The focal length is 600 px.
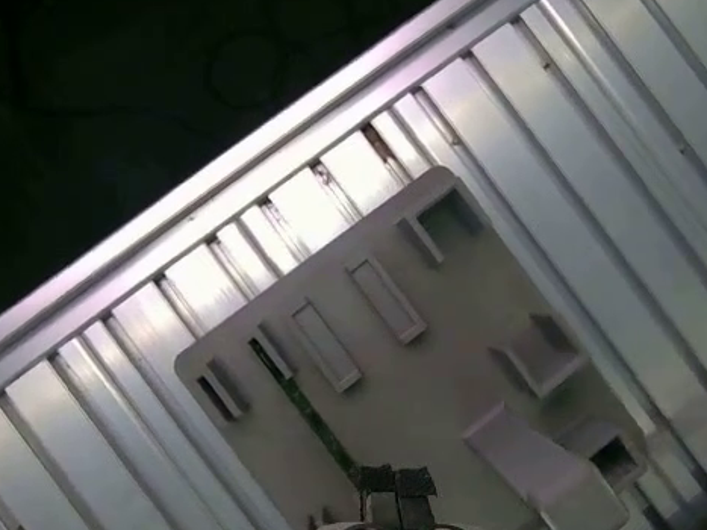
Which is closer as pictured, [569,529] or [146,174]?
[569,529]

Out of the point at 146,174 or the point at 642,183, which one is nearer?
the point at 642,183

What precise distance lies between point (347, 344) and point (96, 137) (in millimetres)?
1017

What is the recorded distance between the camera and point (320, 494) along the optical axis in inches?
14.13

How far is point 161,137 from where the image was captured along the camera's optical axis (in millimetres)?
1191

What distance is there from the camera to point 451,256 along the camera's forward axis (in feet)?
1.203

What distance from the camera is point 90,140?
3.899 ft

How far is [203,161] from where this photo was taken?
3.903 feet

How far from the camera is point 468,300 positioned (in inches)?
14.39

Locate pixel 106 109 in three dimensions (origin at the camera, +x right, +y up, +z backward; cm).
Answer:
(-49.2, 30.9, -119.1)

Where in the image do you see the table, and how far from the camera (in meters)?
[630,120], 0.382 meters

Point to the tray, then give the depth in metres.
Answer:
(436, 347), 0.364 metres

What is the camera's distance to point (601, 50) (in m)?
0.383

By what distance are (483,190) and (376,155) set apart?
0.234 ft

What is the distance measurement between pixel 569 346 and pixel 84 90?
1151 millimetres

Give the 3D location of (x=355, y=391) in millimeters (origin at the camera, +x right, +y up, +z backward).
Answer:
(1, -76, -361)

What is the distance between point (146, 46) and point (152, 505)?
105.6 cm

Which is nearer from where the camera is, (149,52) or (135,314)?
(135,314)

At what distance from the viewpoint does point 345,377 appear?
35.2cm
